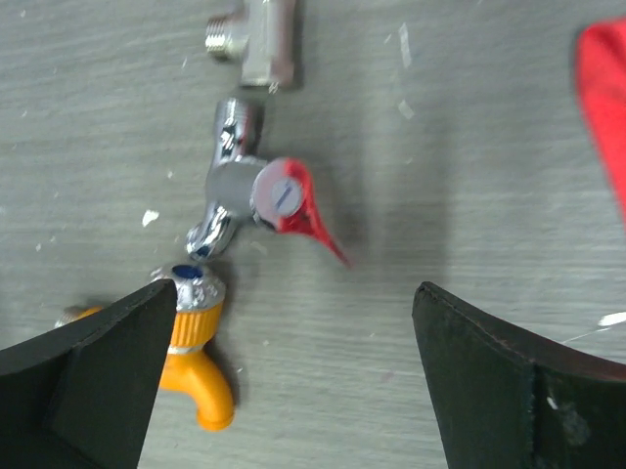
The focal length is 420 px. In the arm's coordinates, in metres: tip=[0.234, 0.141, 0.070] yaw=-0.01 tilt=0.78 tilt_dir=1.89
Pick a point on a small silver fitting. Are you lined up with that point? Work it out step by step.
Small silver fitting: pixel (248, 38)
Going straight down, the gripper lands at: (330, 260)
Error right in the image: about -0.029 m
Error up in the image: about 0.098 m
Image right, in the arm's axes = (cos(yaw), sin(yaw)) = (cos(-0.01), sin(-0.01)) = (1.000, -0.010)
Image up, in the arm's axes = (-sin(yaw), cos(yaw)) = (0.010, 1.000)
Move = error right * image right + error up * image up = -0.029 * (1.000, -0.010) + 0.098 * (0.010, 1.000) = (-0.028, 0.098) m
Target = tip + move = (0.234, 0.141) + (-0.028, 0.098) = (0.206, 0.239) m
Distance to move = sqrt((-0.028)^2 + 0.098^2) = 0.102 m
Lined up (within 0.02 m)? 0.102 >= 0.02, so no
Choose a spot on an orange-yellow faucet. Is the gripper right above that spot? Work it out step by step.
Orange-yellow faucet: pixel (191, 375)
Going straight down, the gripper lands at: (330, 260)
Error right in the image: about -0.066 m
Error up in the image: about -0.059 m
Image right, in the arm's axes = (cos(yaw), sin(yaw)) = (cos(-0.01), sin(-0.01)) = (1.000, -0.010)
Image up, in the arm's axes = (-sin(yaw), cos(yaw)) = (0.010, 1.000)
Move = error right * image right + error up * image up = -0.066 * (1.000, -0.010) + (-0.059) * (0.010, 1.000) = (-0.067, -0.058) m
Target = tip + move = (0.234, 0.141) + (-0.067, -0.058) = (0.167, 0.083) m
Distance to move = sqrt((-0.067)^2 + (-0.058)^2) = 0.089 m
Lined up (within 0.02 m)? 0.089 >= 0.02, so no
